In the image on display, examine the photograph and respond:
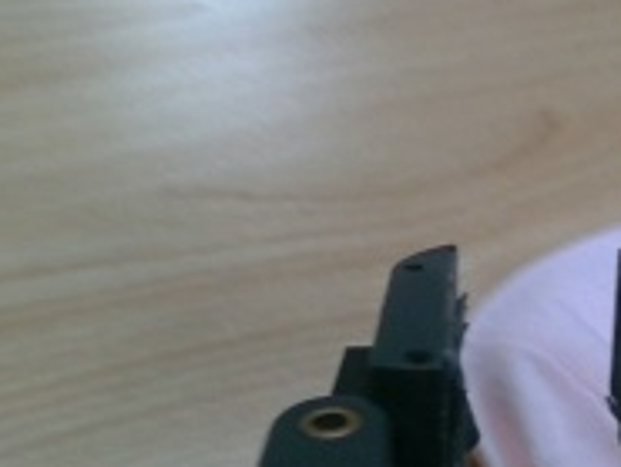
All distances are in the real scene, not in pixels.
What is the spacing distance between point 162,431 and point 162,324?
2.1cm

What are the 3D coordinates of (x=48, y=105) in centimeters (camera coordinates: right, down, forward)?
(-5.4, -2.7, 17.2)

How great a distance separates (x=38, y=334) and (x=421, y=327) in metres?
0.082

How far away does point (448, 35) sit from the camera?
20.3 cm

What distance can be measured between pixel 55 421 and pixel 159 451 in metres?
0.018

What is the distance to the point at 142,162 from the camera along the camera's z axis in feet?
0.538

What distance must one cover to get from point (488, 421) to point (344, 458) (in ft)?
0.191

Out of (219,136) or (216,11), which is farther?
(216,11)

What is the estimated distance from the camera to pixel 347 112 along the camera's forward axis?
180 millimetres

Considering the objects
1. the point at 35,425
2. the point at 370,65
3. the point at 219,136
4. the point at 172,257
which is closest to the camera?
the point at 35,425

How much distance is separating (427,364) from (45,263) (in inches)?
3.74

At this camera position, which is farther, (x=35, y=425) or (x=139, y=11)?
(x=139, y=11)

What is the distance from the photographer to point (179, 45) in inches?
7.42

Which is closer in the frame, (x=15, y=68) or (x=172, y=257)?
(x=172, y=257)

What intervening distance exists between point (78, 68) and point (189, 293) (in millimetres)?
66

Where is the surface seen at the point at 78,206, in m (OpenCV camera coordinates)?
(-0.044, -0.005, 0.156)

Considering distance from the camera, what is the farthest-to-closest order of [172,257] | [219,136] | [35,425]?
[219,136] → [172,257] → [35,425]

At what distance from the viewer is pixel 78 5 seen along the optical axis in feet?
0.637

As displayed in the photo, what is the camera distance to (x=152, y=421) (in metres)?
0.128

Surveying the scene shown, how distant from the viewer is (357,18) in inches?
7.96

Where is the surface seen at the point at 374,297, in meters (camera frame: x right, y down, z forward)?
(0.013, 0.013, 0.147)

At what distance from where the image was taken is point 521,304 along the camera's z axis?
0.446 feet

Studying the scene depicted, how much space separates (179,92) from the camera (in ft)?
0.587
